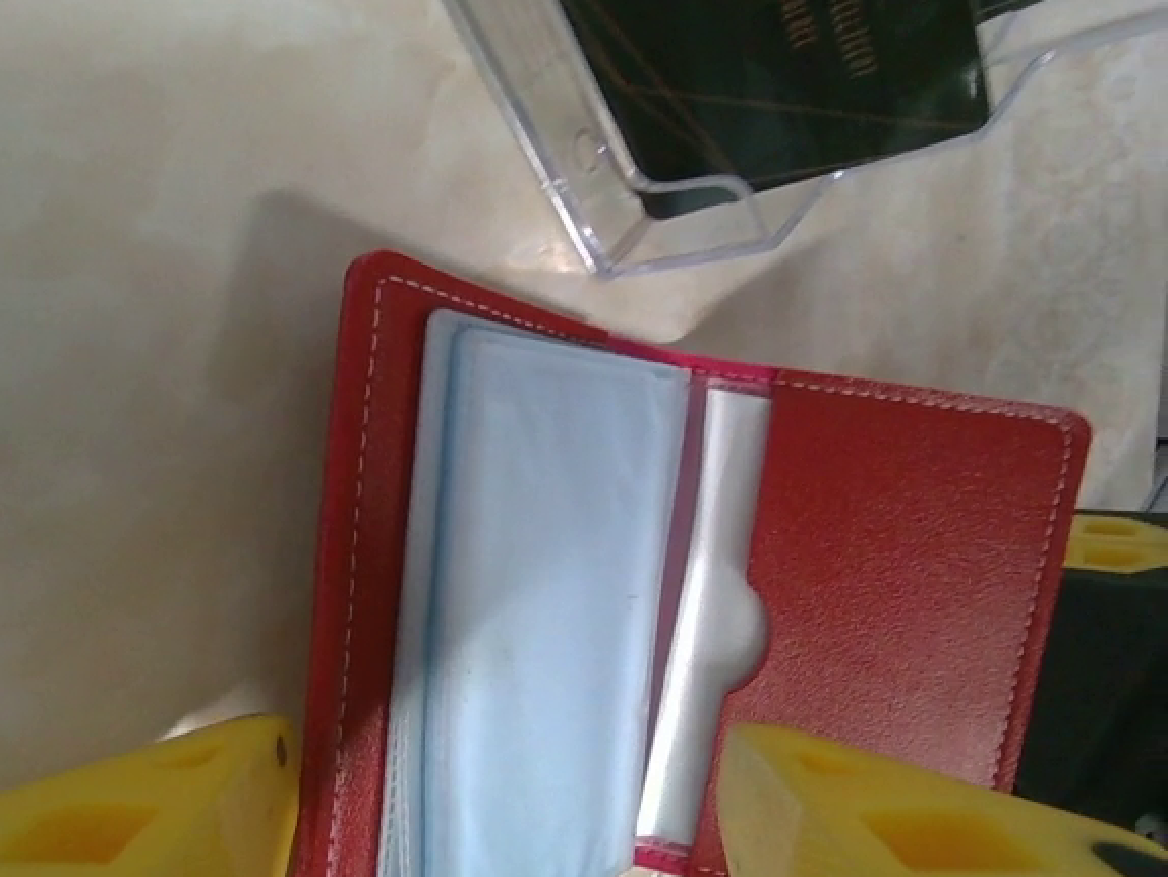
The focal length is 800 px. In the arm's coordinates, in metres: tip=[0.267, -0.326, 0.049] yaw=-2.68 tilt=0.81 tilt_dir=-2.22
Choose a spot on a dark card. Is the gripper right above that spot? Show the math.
Dark card: pixel (772, 78)
Going straight down, the gripper lands at: (428, 716)
Gap right in the image ≈ 0.049 m
Gap up in the image ≈ 0.086 m
Image right, in the arm's axes = (cos(yaw), sin(yaw)) = (cos(-2.68), sin(-2.68)) = (-0.895, -0.445)
Image up, in the arm's axes = (-sin(yaw), cos(yaw)) = (0.445, -0.895)
Move = gap right × image right + gap up × image up = 0.049 × (-0.895, -0.445) + 0.086 × (0.445, -0.895) = (-0.006, -0.099) m
New position = tip + move = (0.267, -0.326) + (-0.006, -0.099) = (0.261, -0.425) m
Distance to move = √((-0.006)² + (-0.099)²) = 0.099 m
Lined up (within 0.02 m)? 0.099 ≥ 0.02, so no
